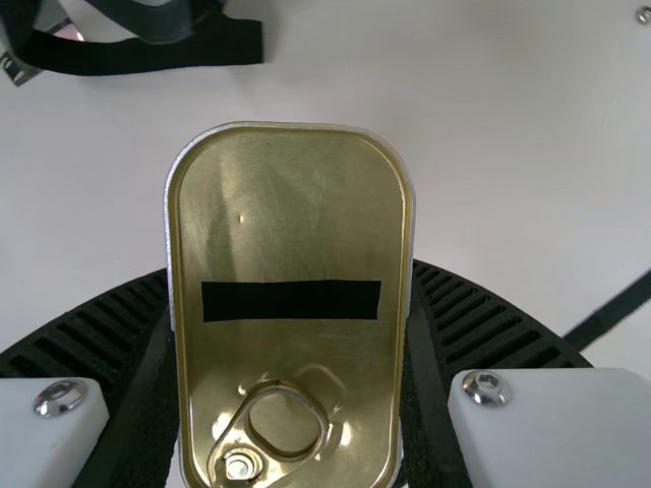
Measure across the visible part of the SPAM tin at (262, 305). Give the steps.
Real size ~ 5.4 cm
Endpoints: (170, 305), (409, 305)
Apparent size = 409 - 170 = 239 px
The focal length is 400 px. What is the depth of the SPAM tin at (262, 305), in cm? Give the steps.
Distance from the camera = focal length * real size / apparent size = 400 * 5.4 / 239 = 9.0 cm
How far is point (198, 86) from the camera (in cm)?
28.9
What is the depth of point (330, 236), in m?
0.092
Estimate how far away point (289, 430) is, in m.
0.095
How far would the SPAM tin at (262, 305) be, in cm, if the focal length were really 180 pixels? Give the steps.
Distance from the camera = focal length * real size / apparent size = 180 * 5.4 / 239 = 4.1 cm
